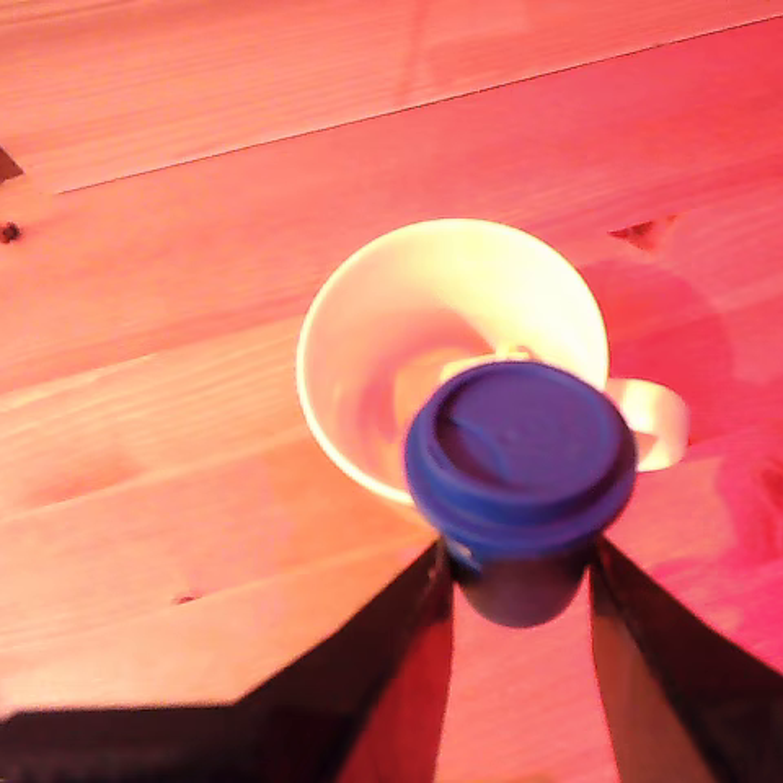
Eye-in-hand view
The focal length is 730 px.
What's the as-the-crow-flies distance from the bench seen at x=157, y=410 to the coffee cup seen at x=434, y=353? A rough figure will do. 10 centimeters
Tell me the width of the blue coffee capsule seen at x=521, y=464 in the real world. A rough figure will do. 3 centimeters
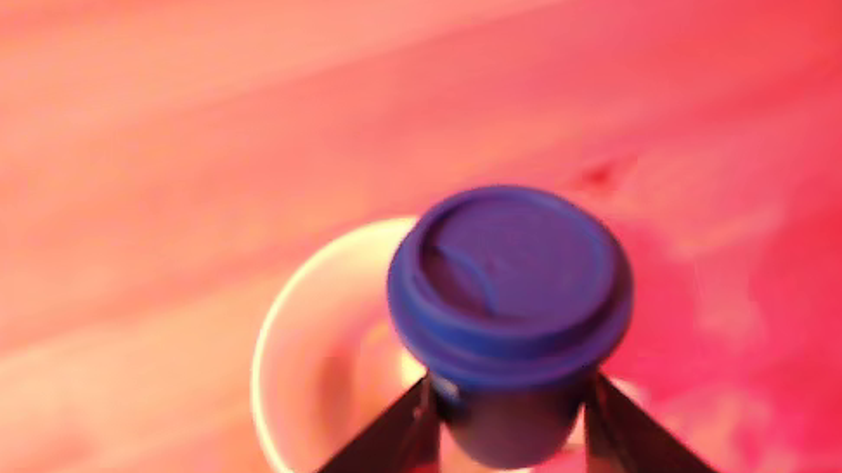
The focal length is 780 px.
What's the as-the-crow-flies distance from the round flat lid seen at x=508, y=316 to the mug seen at x=284, y=376? A rough figure will do. 14 centimeters
Tell me the width of the round flat lid seen at x=508, y=316 in the real world. A rough figure will do. 3 centimeters
